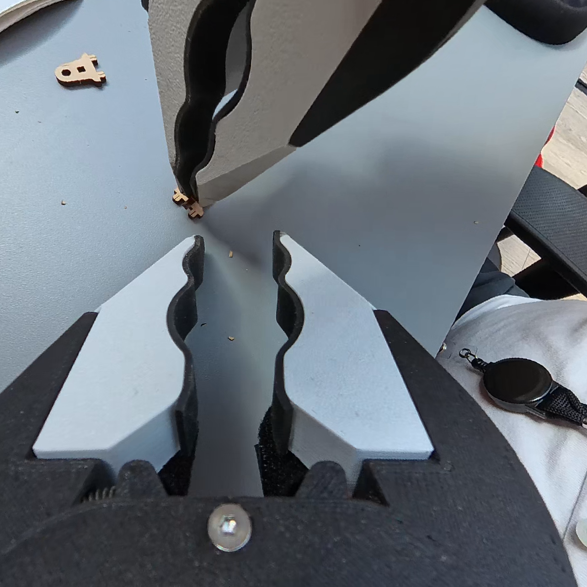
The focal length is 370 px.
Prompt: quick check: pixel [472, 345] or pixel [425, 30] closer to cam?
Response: pixel [425, 30]

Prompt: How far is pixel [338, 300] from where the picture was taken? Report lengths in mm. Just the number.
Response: 101

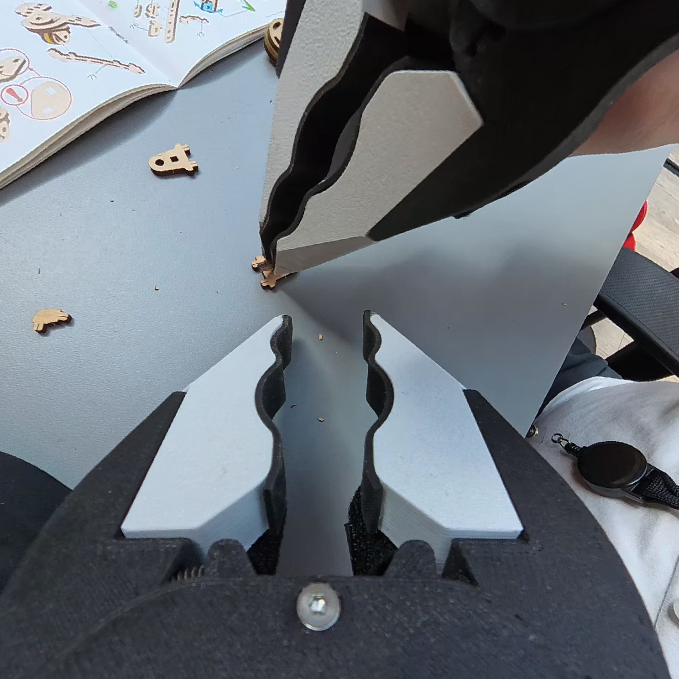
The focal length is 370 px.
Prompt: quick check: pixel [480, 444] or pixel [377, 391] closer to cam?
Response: pixel [480, 444]

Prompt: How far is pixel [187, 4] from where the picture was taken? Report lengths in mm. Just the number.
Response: 201

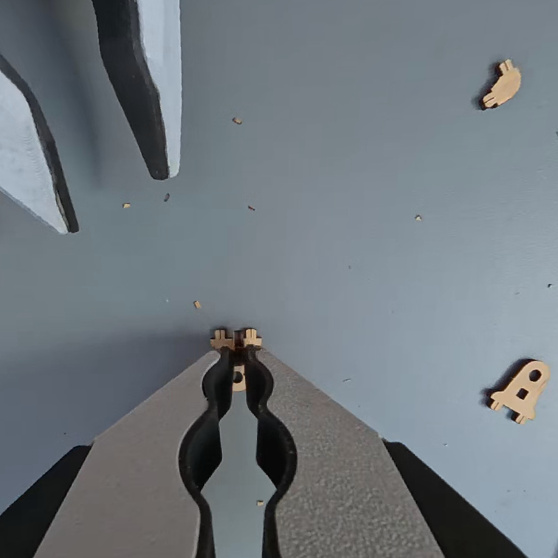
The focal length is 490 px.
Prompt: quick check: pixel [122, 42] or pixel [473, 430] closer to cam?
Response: pixel [122, 42]

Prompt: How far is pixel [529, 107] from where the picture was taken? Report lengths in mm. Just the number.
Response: 163

